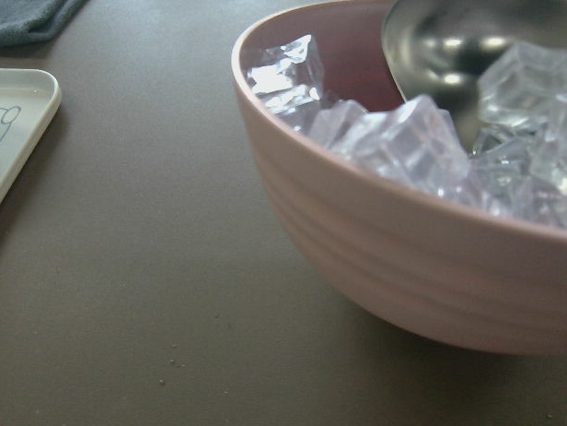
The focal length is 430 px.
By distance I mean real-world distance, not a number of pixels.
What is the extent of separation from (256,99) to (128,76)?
0.25 m

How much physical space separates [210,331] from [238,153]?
4.73 inches

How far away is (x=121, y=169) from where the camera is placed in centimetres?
29.0

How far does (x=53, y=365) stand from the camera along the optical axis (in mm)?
221

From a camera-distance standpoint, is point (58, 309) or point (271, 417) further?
point (58, 309)

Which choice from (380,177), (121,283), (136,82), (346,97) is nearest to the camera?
(380,177)

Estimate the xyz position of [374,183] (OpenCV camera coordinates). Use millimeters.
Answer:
(21, -7, 101)

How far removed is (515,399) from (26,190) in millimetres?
310

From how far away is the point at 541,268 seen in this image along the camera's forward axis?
0.10 meters

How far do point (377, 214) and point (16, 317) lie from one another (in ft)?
0.73

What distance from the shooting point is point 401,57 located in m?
0.20

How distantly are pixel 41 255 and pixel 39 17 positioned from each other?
243mm

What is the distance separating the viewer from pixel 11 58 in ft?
1.22

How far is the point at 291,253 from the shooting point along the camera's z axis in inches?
9.57

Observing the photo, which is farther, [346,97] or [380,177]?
[346,97]

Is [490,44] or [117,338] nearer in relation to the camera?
[490,44]

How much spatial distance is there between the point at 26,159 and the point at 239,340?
205 mm

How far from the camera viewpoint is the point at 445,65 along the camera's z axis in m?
0.21

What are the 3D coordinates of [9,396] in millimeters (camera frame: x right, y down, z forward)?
(-139, 93, 214)

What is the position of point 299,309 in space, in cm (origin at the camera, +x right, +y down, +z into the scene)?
(0.8, 5.1, 22.5)

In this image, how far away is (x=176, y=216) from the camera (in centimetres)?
26.5

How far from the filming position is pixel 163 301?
9.25 inches

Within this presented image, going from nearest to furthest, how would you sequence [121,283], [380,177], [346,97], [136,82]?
[380,177]
[346,97]
[121,283]
[136,82]
